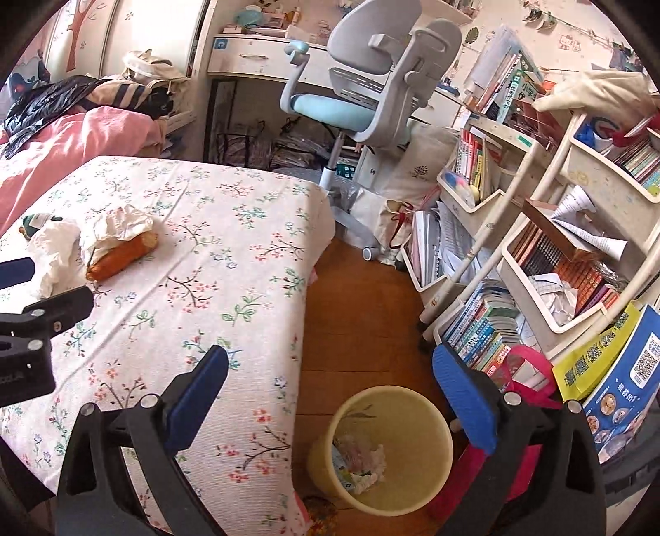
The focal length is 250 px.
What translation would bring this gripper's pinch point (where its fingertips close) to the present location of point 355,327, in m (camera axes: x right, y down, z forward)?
(0.080, 0.124, 0.660)

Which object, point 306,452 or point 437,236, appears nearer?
point 306,452

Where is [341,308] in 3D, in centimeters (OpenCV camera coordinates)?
(3.9, 10.2, 83.1)

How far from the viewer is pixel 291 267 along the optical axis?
256 mm

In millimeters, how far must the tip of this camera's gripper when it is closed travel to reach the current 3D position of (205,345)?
105

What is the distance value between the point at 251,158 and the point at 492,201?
125.9 centimetres

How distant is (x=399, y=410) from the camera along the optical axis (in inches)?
15.93

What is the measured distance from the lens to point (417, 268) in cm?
83.6

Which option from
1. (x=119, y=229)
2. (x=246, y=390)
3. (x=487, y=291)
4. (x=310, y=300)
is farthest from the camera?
(x=310, y=300)

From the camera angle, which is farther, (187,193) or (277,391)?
(187,193)

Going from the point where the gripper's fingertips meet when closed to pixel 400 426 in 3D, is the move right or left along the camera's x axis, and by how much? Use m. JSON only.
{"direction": "right", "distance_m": 0.136}

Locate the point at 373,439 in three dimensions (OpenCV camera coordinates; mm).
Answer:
(95, 354, 468)

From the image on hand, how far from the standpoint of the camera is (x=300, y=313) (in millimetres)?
224

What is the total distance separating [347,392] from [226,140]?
1.381 metres

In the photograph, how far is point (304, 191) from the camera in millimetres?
384

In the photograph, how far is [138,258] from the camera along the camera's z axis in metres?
0.208

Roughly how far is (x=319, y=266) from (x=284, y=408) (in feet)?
2.606

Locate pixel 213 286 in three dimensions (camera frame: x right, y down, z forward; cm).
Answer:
(-10.6, 0.9, 21.4)

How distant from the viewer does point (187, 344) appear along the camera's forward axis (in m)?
0.166

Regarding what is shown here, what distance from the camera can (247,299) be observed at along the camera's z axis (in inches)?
8.47

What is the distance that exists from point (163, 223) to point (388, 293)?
81.8 centimetres

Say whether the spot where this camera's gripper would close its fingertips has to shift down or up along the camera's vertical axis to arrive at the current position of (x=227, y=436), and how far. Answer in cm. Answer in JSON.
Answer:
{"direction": "down", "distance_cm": 6.3}

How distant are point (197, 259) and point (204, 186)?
0.556 feet

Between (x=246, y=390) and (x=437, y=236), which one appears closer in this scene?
(x=246, y=390)

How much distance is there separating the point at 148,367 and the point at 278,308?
0.397 ft

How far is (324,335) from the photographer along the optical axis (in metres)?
0.739

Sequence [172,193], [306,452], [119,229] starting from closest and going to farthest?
[119,229] → [172,193] → [306,452]
